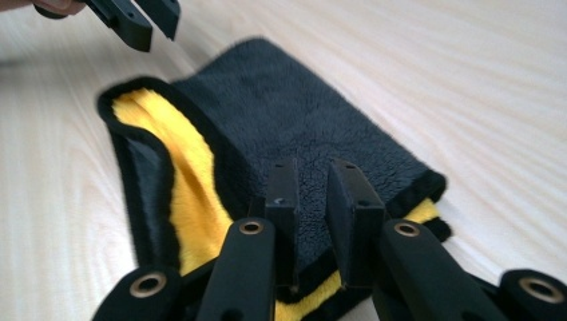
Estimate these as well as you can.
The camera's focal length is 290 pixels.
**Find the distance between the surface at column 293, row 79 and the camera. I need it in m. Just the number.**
0.209

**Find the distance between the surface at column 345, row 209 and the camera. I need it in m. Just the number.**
0.077

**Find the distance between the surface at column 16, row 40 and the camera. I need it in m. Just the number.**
0.330

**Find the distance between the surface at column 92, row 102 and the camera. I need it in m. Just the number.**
0.246

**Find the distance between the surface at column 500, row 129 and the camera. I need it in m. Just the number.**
0.183

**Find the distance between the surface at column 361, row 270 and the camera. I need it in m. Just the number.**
0.076

